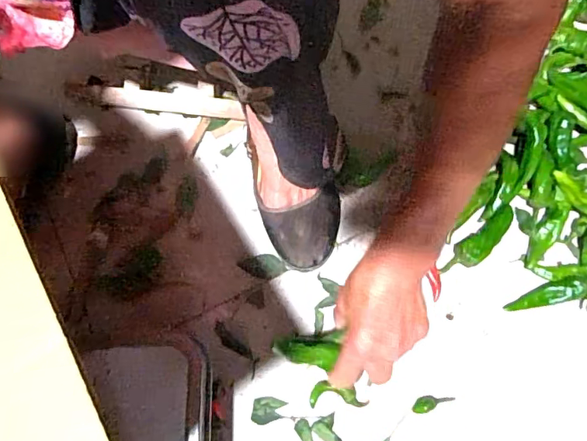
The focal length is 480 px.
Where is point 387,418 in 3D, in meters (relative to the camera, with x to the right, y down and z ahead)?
(0.095, 0.202, 0.492)

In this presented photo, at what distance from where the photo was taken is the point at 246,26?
0.629 feet

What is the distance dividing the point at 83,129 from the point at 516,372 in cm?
58.6

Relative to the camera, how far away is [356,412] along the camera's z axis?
493 mm

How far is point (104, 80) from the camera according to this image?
0.62 m

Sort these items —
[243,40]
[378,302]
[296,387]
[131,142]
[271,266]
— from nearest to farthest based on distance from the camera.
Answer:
1. [243,40]
2. [378,302]
3. [296,387]
4. [271,266]
5. [131,142]

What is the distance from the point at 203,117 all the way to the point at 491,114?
38.2cm

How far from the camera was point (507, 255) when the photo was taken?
54.8cm

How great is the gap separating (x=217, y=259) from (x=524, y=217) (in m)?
0.36

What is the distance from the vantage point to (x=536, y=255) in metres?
0.53

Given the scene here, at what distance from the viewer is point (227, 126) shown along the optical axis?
613 millimetres

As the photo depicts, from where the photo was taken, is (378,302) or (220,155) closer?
(378,302)

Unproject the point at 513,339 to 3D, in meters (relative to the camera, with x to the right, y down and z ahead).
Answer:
(0.239, 0.130, 0.525)

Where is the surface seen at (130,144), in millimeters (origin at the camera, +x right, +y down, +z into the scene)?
(-205, -96, 609)

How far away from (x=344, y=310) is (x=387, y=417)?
143mm

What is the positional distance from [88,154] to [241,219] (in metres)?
0.21

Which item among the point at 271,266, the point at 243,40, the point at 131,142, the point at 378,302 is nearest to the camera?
the point at 243,40

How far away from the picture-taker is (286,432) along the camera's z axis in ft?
1.60

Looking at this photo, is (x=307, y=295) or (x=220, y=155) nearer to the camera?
(x=307, y=295)

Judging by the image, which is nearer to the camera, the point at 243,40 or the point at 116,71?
the point at 243,40

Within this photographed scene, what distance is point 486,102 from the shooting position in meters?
0.33

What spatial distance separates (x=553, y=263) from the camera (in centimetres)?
54.0

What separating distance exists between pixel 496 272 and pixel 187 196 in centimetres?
36.6
